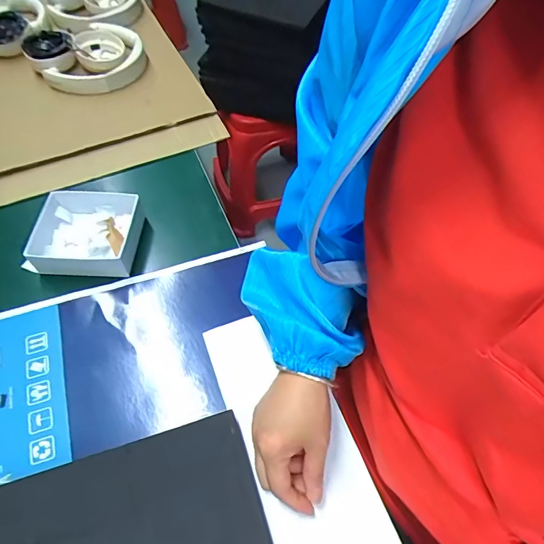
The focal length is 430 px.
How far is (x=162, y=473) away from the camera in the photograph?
344mm

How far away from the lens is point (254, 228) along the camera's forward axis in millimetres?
1370

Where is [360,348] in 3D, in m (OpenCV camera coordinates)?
(0.068, 0.059, 0.328)

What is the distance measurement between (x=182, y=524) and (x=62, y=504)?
0.098 m

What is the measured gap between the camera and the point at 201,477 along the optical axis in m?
0.343

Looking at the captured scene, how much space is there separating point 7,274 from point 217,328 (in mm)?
246

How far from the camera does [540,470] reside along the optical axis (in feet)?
0.579

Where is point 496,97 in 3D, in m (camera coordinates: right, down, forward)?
(0.083, -0.064, 0.157)

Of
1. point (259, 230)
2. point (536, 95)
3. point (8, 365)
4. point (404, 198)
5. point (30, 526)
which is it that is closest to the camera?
point (536, 95)

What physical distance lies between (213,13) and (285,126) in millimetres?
351

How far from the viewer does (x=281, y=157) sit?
1548 millimetres

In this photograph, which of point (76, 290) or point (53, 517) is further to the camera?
point (76, 290)

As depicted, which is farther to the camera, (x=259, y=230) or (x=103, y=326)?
(x=259, y=230)

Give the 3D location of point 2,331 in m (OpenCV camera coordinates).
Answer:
(-0.275, 0.061, 0.434)

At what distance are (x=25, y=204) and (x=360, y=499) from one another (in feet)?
1.626

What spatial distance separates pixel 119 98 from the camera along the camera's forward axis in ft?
2.159

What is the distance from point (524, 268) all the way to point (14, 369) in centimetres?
44.1

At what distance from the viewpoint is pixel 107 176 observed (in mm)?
555

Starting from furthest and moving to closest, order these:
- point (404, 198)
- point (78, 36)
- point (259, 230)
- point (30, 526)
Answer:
point (259, 230) > point (78, 36) > point (30, 526) > point (404, 198)

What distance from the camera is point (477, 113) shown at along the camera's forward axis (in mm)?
163

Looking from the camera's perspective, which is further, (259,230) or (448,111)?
(259,230)

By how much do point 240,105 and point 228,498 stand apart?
936 millimetres

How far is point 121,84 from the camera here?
2.068ft
